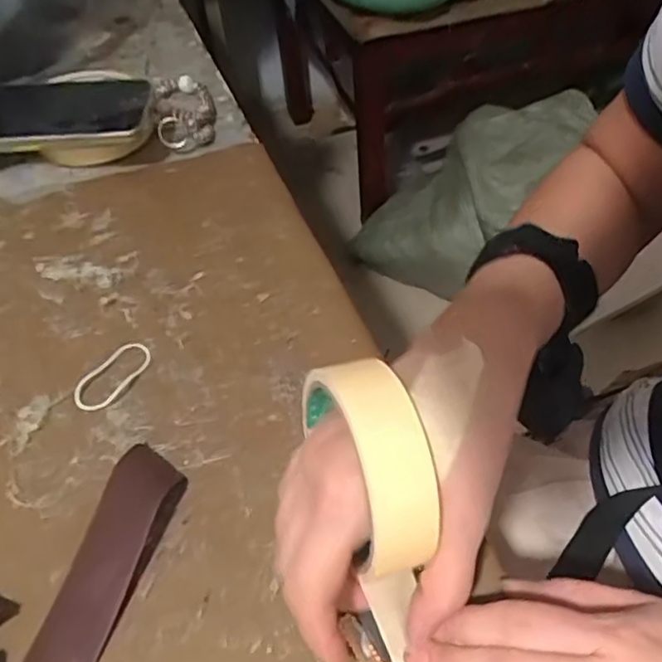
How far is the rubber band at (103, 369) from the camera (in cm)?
36.5
